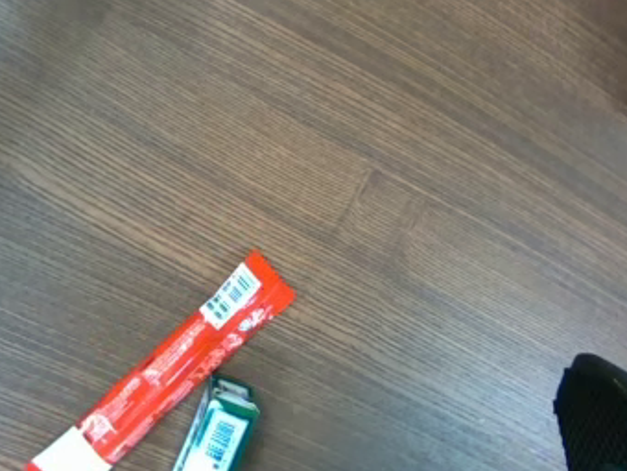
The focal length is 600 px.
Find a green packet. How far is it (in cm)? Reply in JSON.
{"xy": [203, 468], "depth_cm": 28.0}
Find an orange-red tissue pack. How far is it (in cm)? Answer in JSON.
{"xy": [253, 296], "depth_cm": 31.6}
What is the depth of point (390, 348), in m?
0.338
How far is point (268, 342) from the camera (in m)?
0.323
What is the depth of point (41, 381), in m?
0.297
